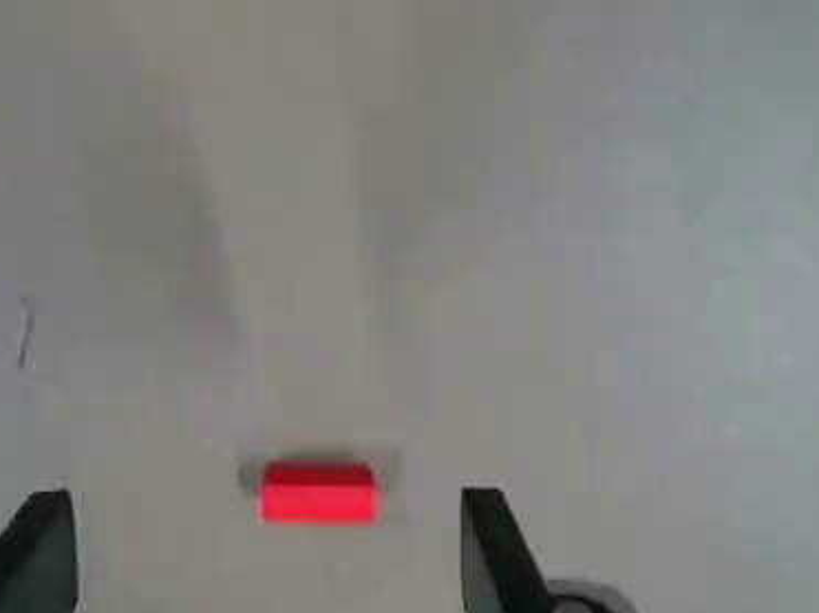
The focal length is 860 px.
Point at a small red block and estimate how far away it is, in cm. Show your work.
Position in the image: (301, 495)
Endpoints: (261, 492), (376, 492)
Apparent size = 376 - 261 = 115 px
Physical size ≈ 3.2 cm
Depth = focal length * physical size / apparent size = 860 * 3.2 / 115 = 23.9 cm
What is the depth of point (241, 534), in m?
0.249
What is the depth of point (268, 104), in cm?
22.6
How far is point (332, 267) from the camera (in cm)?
23.5
